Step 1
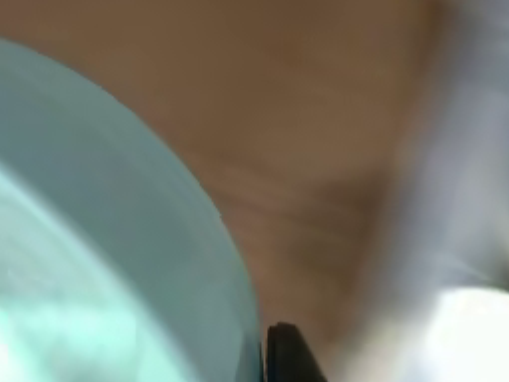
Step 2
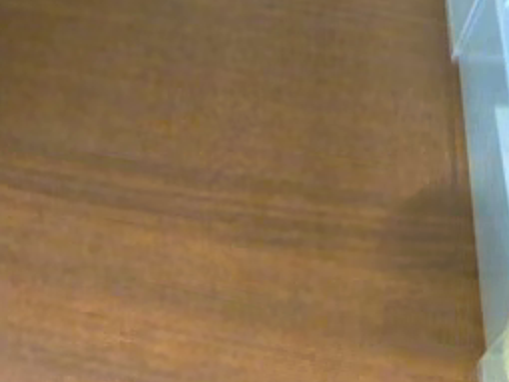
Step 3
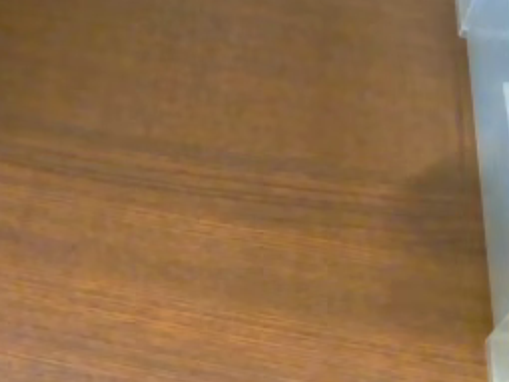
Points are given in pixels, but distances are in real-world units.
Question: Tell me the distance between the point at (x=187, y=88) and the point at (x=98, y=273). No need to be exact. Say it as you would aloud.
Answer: one hundred thirty millimetres

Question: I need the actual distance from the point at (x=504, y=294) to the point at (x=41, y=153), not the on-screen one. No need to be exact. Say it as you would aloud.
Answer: two hundred eighty-five millimetres

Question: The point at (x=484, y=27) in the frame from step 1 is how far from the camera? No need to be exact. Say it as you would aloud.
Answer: three hundred fifty-nine millimetres

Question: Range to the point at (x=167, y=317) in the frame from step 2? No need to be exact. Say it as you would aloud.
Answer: three hundred seventy-six millimetres

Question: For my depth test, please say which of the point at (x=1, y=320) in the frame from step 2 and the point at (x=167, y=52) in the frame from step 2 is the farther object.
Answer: the point at (x=167, y=52) in the frame from step 2

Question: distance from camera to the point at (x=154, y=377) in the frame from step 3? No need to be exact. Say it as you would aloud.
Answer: three hundred fifty-three millimetres

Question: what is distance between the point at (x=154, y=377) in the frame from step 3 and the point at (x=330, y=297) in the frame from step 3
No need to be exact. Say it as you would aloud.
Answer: one hundred five millimetres

